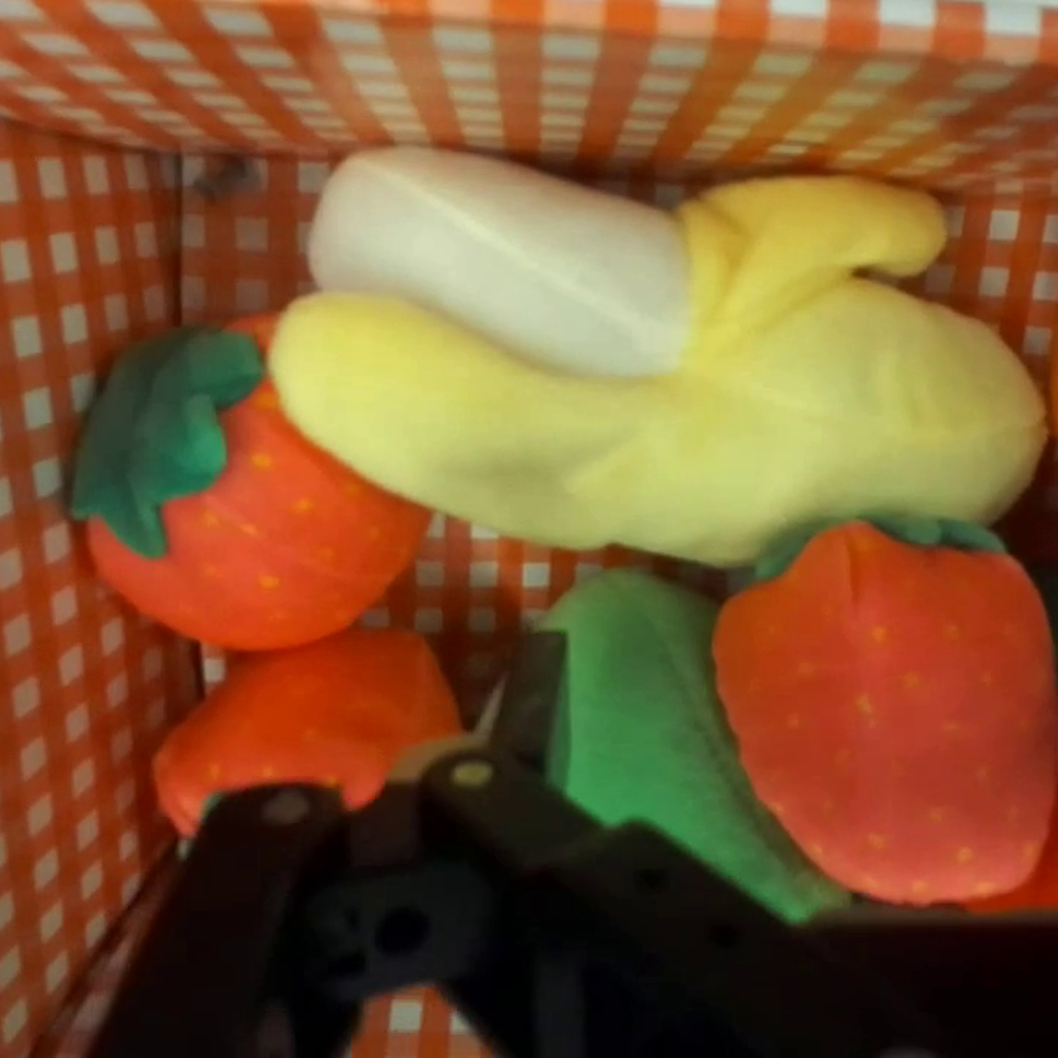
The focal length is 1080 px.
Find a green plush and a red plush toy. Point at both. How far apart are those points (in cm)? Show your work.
Green plush: at (642, 751), depth ~ 17.2 cm
Red plush toy: at (877, 648), depth ~ 14.5 cm
Difference in the image plane ~ 3.7 cm
Depth difference = 17.2 - 14.5 = 2.7 cm
Distance = sqrt(difference in the image plane**2 + depth difference**2) = sqrt(3.7**2 + 2.7**2) = 4.6 cm
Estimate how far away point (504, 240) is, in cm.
14.9
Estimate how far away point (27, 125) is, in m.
0.150
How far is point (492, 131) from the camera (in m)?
0.147
